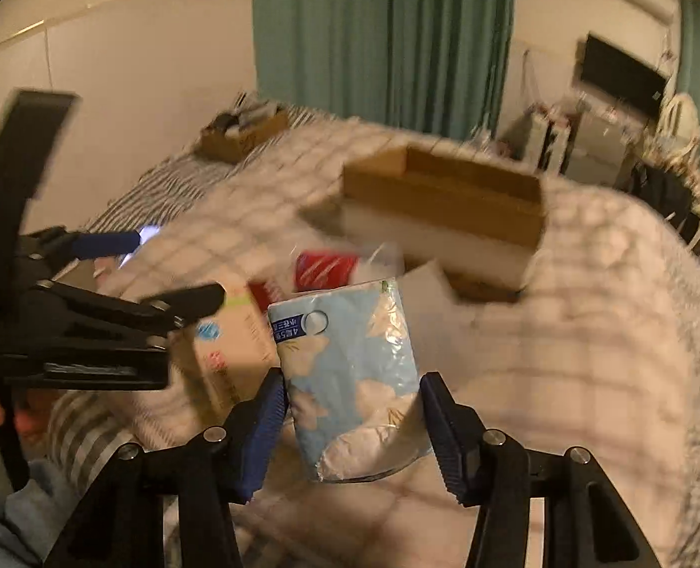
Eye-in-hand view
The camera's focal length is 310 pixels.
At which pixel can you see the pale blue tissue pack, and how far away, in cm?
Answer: (350,371), 10cm
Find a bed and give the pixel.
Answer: (605,341)
